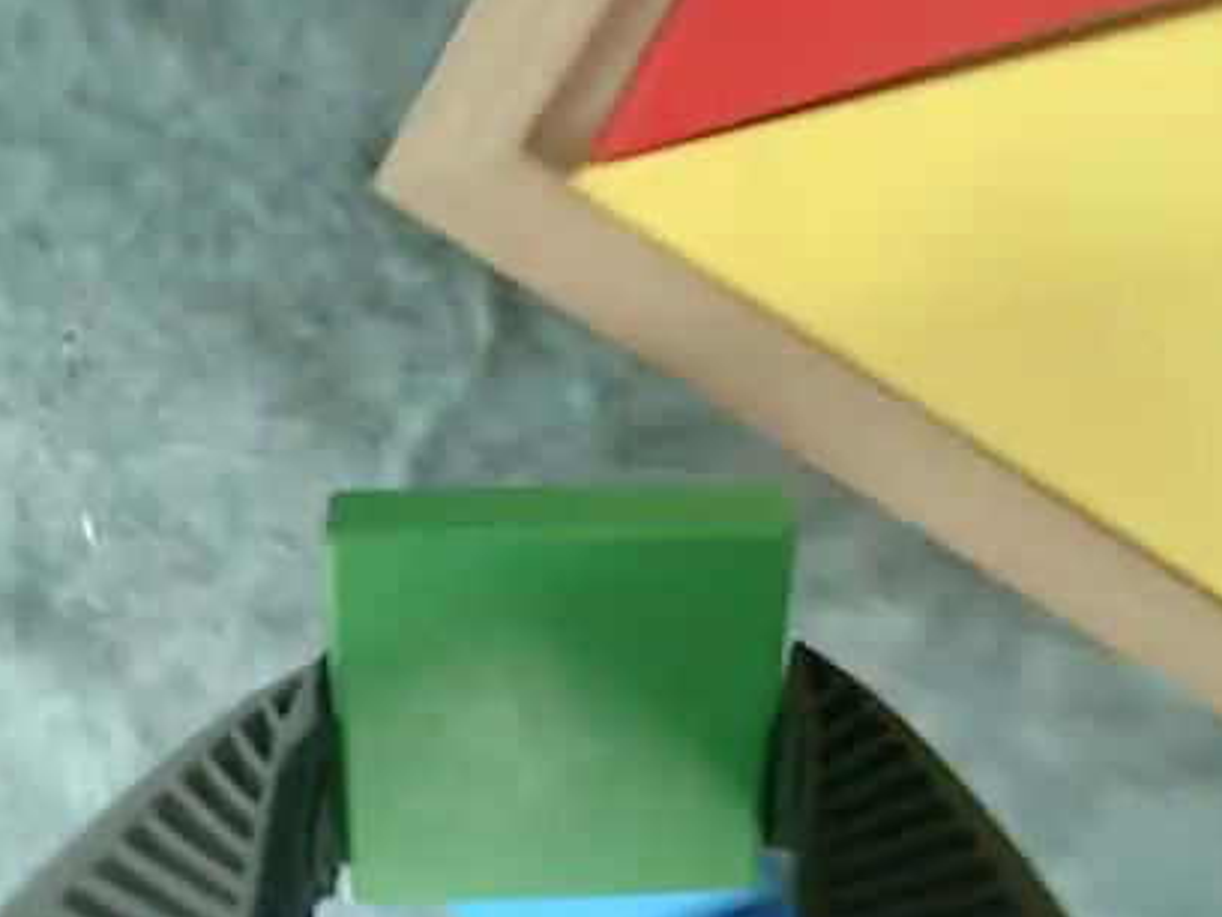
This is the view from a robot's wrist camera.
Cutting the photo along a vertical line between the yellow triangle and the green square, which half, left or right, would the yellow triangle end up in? right
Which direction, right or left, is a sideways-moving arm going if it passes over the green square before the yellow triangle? right
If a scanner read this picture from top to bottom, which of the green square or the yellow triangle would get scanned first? the yellow triangle
